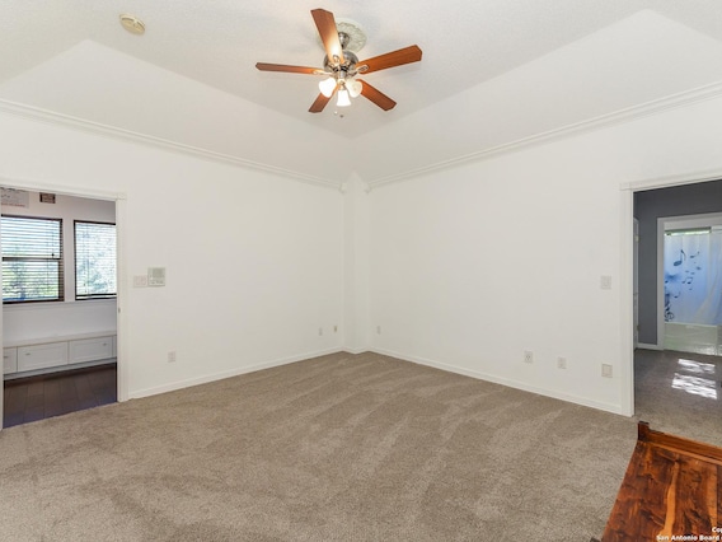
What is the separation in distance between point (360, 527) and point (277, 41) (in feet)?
10.9

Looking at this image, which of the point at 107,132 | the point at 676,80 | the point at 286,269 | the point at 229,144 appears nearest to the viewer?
the point at 676,80

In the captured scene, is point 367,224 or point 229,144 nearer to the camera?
point 229,144

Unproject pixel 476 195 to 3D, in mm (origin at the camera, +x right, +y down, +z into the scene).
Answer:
(1467, -966, 4344)

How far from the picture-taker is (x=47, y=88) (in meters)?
2.92

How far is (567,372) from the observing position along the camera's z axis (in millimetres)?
3595

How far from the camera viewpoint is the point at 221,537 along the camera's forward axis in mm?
1745

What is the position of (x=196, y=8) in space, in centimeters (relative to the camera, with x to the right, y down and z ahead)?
(-113, -180, 231)

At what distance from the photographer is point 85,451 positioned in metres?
2.58

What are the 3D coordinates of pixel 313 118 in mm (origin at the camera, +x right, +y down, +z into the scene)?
(-574, -1825, 4070)

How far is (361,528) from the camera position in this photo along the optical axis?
1817 millimetres

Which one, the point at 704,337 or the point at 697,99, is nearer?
the point at 697,99

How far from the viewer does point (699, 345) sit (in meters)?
5.73

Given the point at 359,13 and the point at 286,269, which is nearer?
the point at 359,13

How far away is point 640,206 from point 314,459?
6782 millimetres

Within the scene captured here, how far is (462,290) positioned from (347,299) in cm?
200

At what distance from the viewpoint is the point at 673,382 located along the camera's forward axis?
161 inches

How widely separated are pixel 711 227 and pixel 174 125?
810 cm

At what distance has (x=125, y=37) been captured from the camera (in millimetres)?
2636

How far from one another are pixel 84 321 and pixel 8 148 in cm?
300

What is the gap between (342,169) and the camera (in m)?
5.36

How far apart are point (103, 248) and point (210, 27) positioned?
4.41 meters

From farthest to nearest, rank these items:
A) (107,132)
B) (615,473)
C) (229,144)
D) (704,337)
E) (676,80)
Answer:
(704,337), (229,144), (107,132), (676,80), (615,473)
